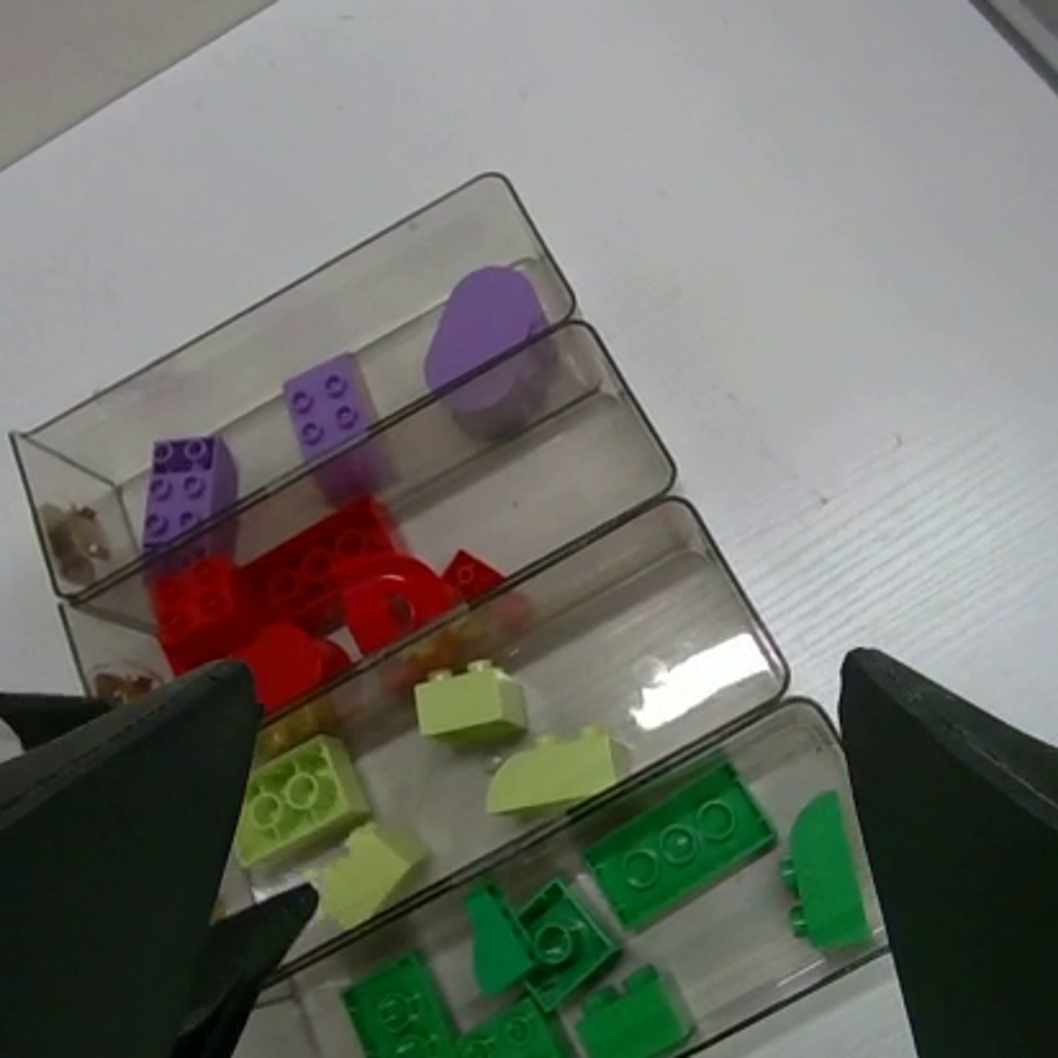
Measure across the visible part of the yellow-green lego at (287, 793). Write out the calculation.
Real span ≈ 3.5 cm
Endpoints: (273, 761), (309, 844)
Apparent span = √((309 - 273)² + (844 - 761)²) = 90 px
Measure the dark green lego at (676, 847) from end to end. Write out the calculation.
Real span ≈ 6.3 cm
Endpoints: (602, 893), (753, 800)
Apparent span = √((753 - 602)² + (893 - 800)²) = 177 px
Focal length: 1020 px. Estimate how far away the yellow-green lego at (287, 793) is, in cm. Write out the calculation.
Depth = focal length × real span / apparent span = 1020 × 3.5 / 90 = 39.7 cm
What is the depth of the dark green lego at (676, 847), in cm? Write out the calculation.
Depth = focal length × real span / apparent span = 1020 × 6.3 / 177 = 36.3 cm
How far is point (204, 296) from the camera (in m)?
0.487
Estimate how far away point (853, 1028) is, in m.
0.340
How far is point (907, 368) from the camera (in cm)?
40.2
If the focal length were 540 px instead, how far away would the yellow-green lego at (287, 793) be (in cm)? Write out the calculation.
Depth = focal length × real span / apparent span = 540 × 3.5 / 90 = 21.0 cm
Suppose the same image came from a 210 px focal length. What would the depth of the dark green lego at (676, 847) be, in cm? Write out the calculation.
Depth = focal length × real span / apparent span = 210 × 6.3 / 177 = 7.5 cm
